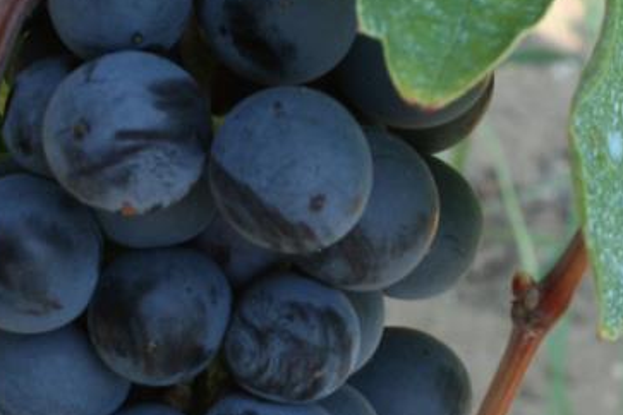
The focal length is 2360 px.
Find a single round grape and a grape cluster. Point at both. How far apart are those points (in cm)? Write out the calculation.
Single round grape: pixel (290, 170), depth ≈ 25.2 cm
Grape cluster: pixel (198, 249), depth ≈ 27.0 cm
Offset across the image ≈ 1.3 cm
Depth offset = 27.0 - 25.2 = 1.8 cm
Straight-line distance = sqrt(offset across the image^2 + depth offset^2) = sqrt(1.3^2 + 1.8^2) = 2.2 cm
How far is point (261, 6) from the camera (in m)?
0.26
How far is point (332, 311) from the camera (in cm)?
26.8
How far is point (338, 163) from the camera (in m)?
0.25
